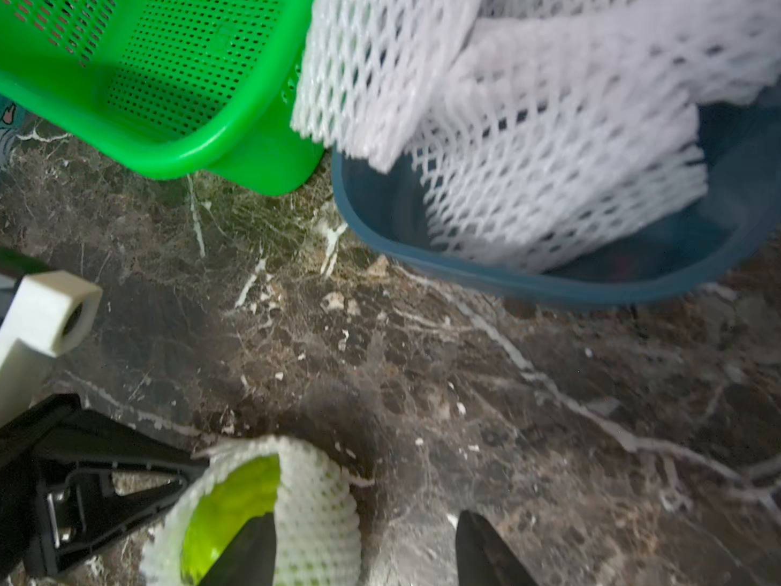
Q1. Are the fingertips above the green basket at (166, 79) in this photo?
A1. No.

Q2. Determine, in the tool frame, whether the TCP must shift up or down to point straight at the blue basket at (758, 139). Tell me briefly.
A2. It's up.

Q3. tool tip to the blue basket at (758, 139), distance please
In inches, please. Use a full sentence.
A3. The gap between the jaw tips and the blue basket at (758, 139) is about 7.2 inches.

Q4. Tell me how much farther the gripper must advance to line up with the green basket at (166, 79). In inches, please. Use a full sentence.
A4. Along where the gripper points, the separation between its tips and the green basket at (166, 79) is 12.6 inches.

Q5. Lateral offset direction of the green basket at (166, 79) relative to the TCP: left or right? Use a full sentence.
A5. Relative to my fingers, the green basket at (166, 79) is on my left.

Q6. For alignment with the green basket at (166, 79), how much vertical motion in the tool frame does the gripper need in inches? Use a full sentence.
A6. In the eye-in-hand camera, the up/down gap between the gripper's aim and the green basket at (166, 79) is 5.2 inches up.

